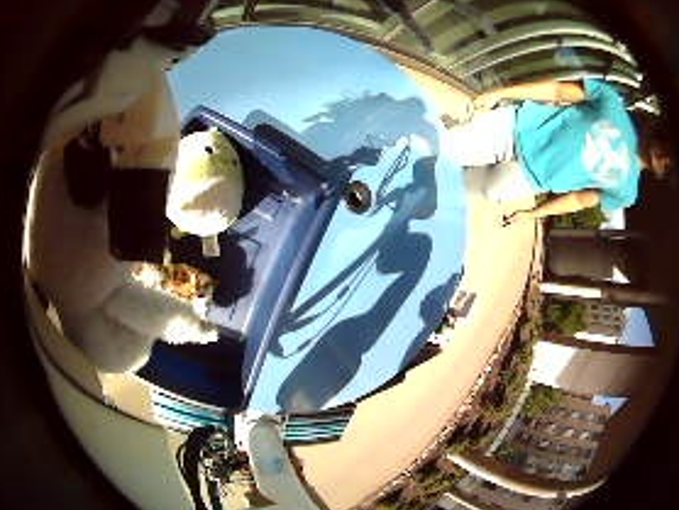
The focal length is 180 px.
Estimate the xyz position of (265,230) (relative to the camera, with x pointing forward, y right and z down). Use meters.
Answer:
(0.309, -0.130, -0.041)

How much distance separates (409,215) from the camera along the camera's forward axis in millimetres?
472

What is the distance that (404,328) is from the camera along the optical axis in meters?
0.50

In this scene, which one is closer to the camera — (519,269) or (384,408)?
(384,408)

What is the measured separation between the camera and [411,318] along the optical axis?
0.51m

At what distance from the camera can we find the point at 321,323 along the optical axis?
1.249 feet

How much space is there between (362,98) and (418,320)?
0.66 metres

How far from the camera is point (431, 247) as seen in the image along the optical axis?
527 mm

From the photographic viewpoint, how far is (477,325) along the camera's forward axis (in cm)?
251.7

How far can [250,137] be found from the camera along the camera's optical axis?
0.20 meters

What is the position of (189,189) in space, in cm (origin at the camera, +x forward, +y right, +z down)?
(15.8, -16.3, -6.8)

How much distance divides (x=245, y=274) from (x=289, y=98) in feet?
1.17

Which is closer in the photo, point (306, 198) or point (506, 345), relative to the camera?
point (306, 198)

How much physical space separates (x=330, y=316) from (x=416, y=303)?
0.28 m

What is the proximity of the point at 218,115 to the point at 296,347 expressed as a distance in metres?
0.42

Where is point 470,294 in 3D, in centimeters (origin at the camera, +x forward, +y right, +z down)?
(163.4, 135.3, 42.6)

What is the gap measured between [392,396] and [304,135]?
2.38 metres

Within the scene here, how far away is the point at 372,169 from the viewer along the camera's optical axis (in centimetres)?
40.5

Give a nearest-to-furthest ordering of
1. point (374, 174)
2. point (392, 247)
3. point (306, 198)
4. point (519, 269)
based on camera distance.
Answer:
point (306, 198)
point (374, 174)
point (392, 247)
point (519, 269)

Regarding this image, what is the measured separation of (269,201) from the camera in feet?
1.01

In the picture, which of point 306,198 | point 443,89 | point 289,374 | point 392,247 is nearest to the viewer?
point 306,198

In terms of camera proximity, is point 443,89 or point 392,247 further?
point 443,89

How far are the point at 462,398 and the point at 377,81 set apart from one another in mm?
5185
